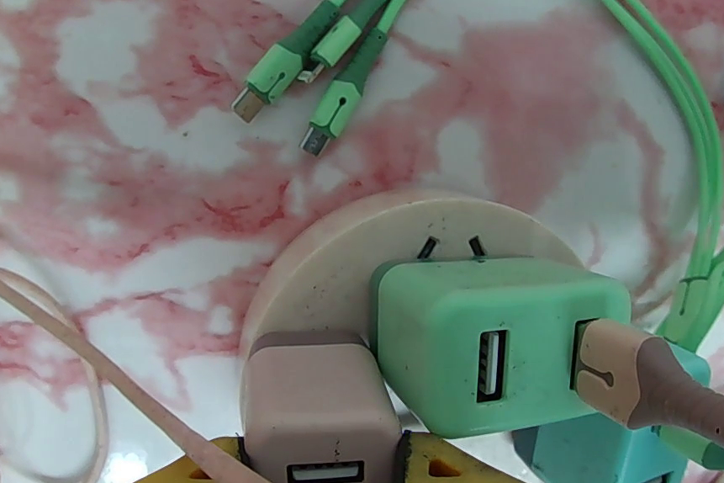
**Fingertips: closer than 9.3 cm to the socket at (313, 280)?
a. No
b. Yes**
b

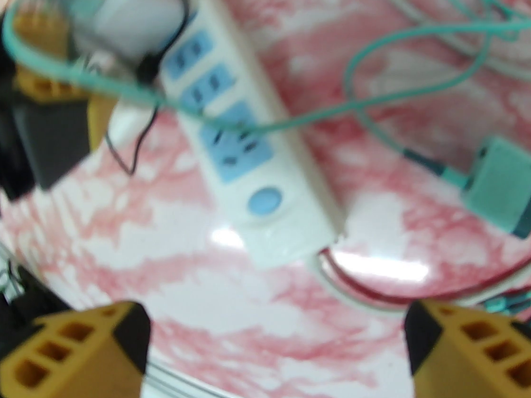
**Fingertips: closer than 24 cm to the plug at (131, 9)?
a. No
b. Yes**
b

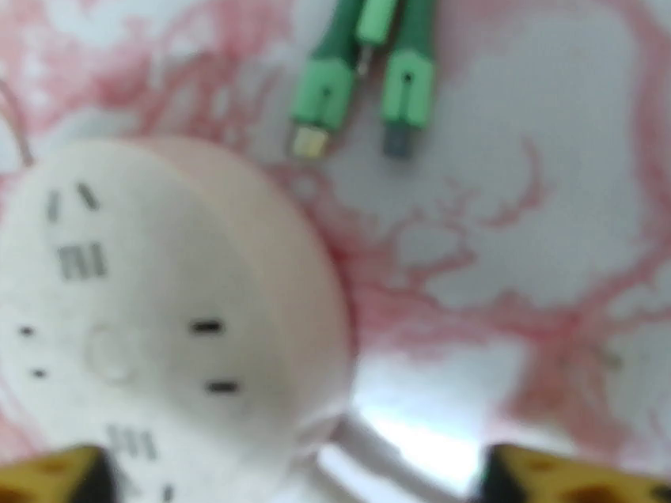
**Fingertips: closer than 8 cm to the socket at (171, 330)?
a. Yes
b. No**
a

